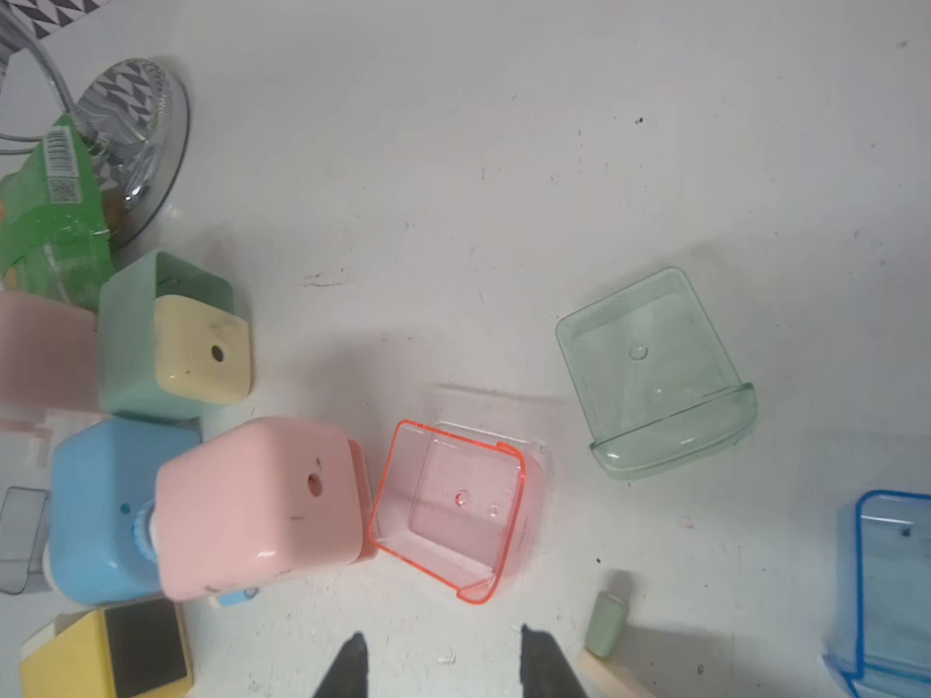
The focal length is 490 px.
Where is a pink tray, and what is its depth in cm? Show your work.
Location: (449, 512)
Edges: (378, 495), (533, 532)
Span in pixels = √((533 - 378)² + (532 - 495)²) = 159 px
Real span ≈ 7.1 cm
Distance from the camera = focal length × real span / span in pixels = 490 × 7.1 / 159 = 21.9 cm
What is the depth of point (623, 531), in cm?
18.6
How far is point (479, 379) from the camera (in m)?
0.22
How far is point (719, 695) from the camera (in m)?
0.16
